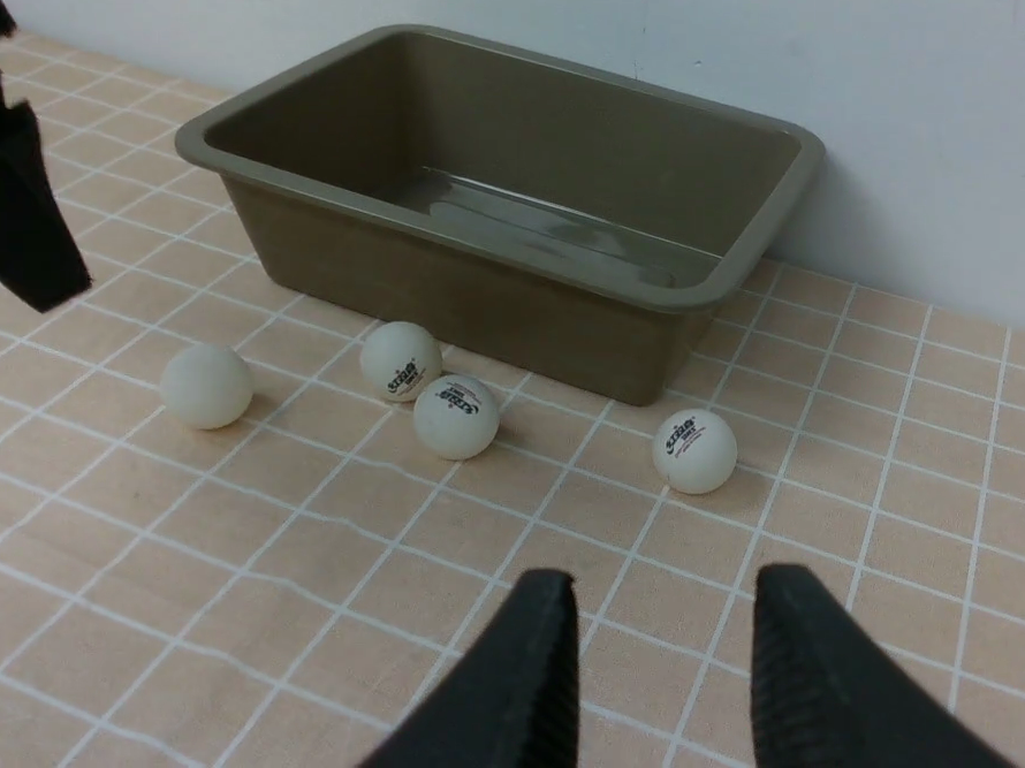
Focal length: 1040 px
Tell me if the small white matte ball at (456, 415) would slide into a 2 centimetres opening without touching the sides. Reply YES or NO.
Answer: NO
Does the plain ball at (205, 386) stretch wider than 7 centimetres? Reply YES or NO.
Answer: NO
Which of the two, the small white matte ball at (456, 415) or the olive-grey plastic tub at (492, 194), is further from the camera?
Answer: the olive-grey plastic tub
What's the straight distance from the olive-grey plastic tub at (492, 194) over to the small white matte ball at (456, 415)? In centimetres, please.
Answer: 27.1 centimetres
